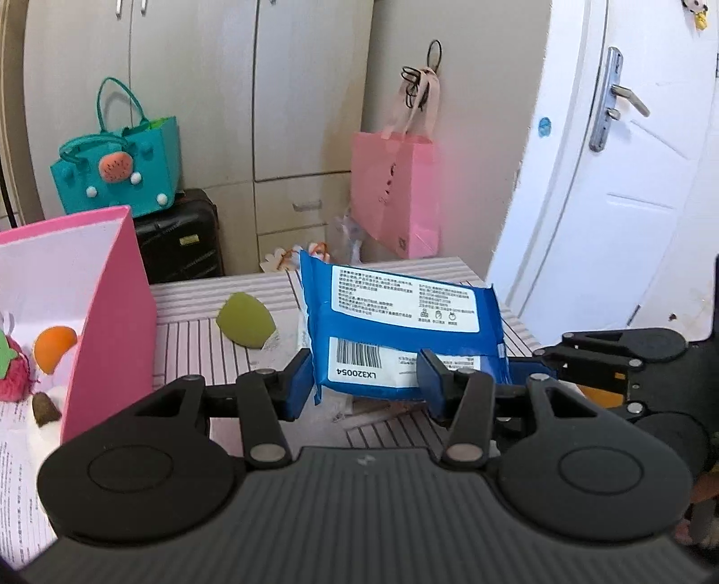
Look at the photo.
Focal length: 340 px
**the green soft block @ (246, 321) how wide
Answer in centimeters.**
Approximately 4.5 centimeters.

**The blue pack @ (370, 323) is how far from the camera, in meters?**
Roughly 0.170 meters from the viewpoint.

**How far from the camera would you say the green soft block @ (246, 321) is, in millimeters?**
Looks like 253 millimeters.

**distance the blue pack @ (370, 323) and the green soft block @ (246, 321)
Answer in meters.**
It's about 0.128 meters.

